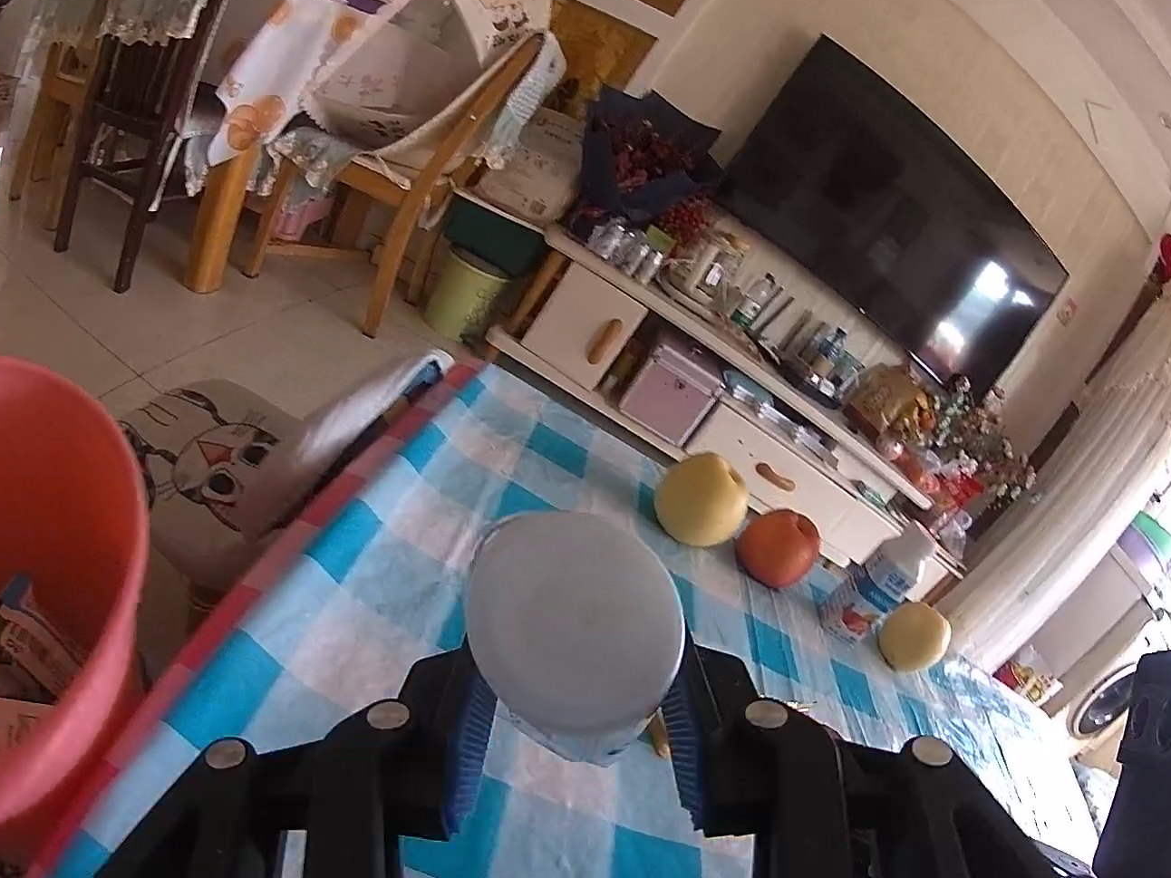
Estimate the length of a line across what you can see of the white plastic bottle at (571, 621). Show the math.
Real size ~ 3.5 cm
Edge pixels: (503, 704), (640, 539)
Apparent size = sqrt((640 - 503)**2 + (704 - 539)**2) = 214 px
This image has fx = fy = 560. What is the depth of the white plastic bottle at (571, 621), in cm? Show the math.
Depth = focal length * real size / apparent size = 560 * 3.5 / 214 = 9.2 cm
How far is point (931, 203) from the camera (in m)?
1.362
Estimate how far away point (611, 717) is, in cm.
7.9
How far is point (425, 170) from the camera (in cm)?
115.9
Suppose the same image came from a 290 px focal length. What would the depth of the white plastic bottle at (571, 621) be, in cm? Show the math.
Depth = focal length * real size / apparent size = 290 * 3.5 / 214 = 4.7 cm
